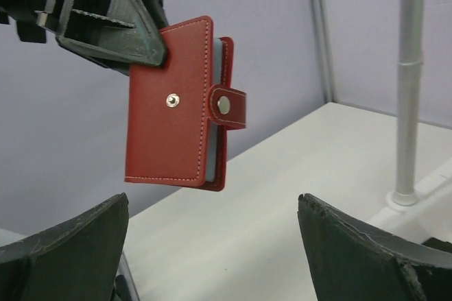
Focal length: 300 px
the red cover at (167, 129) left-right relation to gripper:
Left
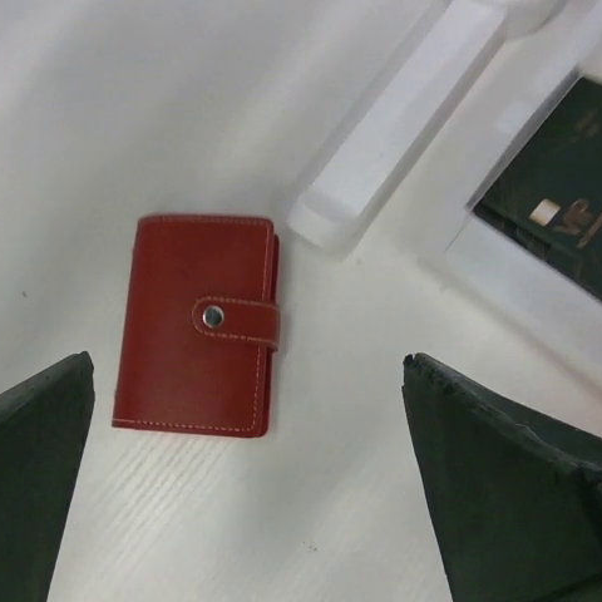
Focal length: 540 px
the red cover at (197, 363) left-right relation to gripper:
Left
